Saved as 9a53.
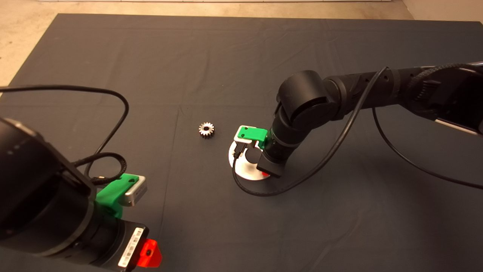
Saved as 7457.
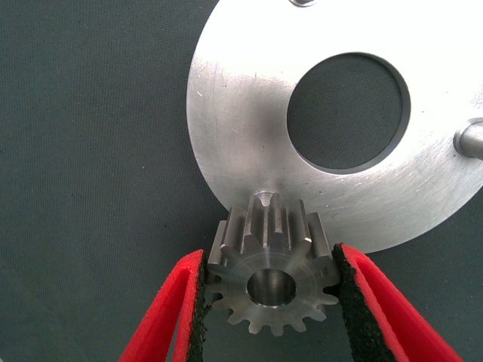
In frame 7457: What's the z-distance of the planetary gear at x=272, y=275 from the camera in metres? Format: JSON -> {"estimate_m": 0.093}
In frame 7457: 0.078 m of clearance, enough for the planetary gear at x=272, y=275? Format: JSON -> {"estimate": true}
